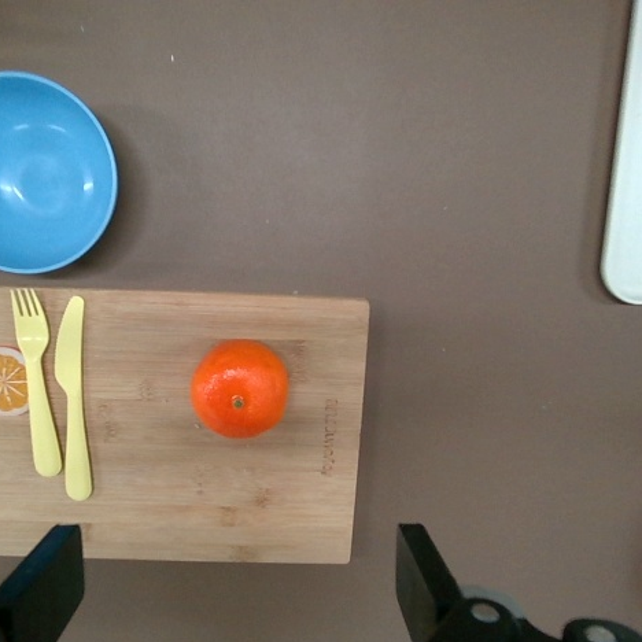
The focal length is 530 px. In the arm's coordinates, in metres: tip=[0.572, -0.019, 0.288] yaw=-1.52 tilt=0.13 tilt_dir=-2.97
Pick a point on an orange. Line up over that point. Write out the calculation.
Orange: at (240, 377)
Where the gripper would land: (255, 348)
Gap right in the picture ≈ -0.011 m
Gap up in the picture ≈ -0.016 m
Picture right, in the arm's axes = (cos(yaw), sin(yaw)) = (cos(-1.52), sin(-1.52)) = (0.051, -0.999)
Picture up, in the arm's axes = (-sin(yaw), cos(yaw)) = (0.999, 0.051)
Move = gap right · picture right + gap up · picture up = -0.011 · (0.051, -0.999) + (-0.016) · (0.999, 0.051) = (-0.017, 0.010) m
Goal = tip + move = (0.572, -0.019) + (-0.017, 0.010) = (0.555, -0.009) m
Distance to move = √((-0.017)² + 0.010²) = 0.01972 m
Lined up already (within 0.02 m)? 0.01972 < 0.02, so yes
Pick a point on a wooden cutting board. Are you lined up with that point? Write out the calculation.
Wooden cutting board: at (183, 493)
Where the gripper would land: (255, 348)
Gap right in the picture ≈ -0.067 m
Gap up in the picture ≈ -0.135 m
Picture right, in the arm's axes = (cos(yaw), sin(yaw)) = (cos(-1.52), sin(-1.52)) = (0.051, -0.999)
Picture up, in the arm's axes = (-sin(yaw), cos(yaw)) = (0.999, 0.051)
Move = gap right · picture right + gap up · picture up = -0.067 · (0.051, -0.999) + (-0.135) · (0.999, 0.051) = (-0.138, 0.060) m
Goal = tip + move = (0.572, -0.019) + (-0.138, 0.060) = (0.434, 0.041) m
Distance to move = √((-0.138)² + 0.060²) = 0.150 m
Lined up (within 0.02 m)? 0.150 ≥ 0.02, so no
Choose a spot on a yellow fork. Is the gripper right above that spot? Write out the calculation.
Yellow fork: at (30, 323)
Where the gripper would land: (255, 348)
Gap right in the picture ≈ -0.179 m
Gap up in the picture ≈ 0.017 m
Picture right, in the arm's axes = (cos(yaw), sin(yaw)) = (cos(-1.52), sin(-1.52)) = (0.051, -0.999)
Picture up, in the arm's axes = (-sin(yaw), cos(yaw)) = (0.999, 0.051)
Move = gap right · picture right + gap up · picture up = -0.179 · (0.051, -0.999) + 0.017 · (0.999, 0.051) = (0.008, 0.180) m
Goal = tip + move = (0.572, -0.019) + (0.008, 0.180) = (0.580, 0.161) m
Distance to move = √(0.008² + 0.180²) = 0.180 m
Lined up (within 0.02 m)? 0.180 ≥ 0.02, so no
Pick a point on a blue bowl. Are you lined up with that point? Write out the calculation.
Blue bowl: at (18, 172)
Where the gripper would land: (255, 348)
Gap right in the picture ≈ -0.180 m
Gap up in the picture ≈ 0.133 m
Picture right, in the arm's axes = (cos(yaw), sin(yaw)) = (cos(-1.52), sin(-1.52)) = (0.051, -0.999)
Picture up, in the arm's axes = (-sin(yaw), cos(yaw)) = (0.999, 0.051)
Move = gap right · picture right + gap up · picture up = -0.180 · (0.051, -0.999) + 0.133 · (0.999, 0.051) = (0.124, 0.187) m
Goal = tip + move = (0.572, -0.019) + (0.124, 0.187) = (0.696, 0.168) m
Distance to move = √(0.124² + 0.187²) = 0.224 m
Lined up (within 0.02 m)? 0.224 ≥ 0.02, so no
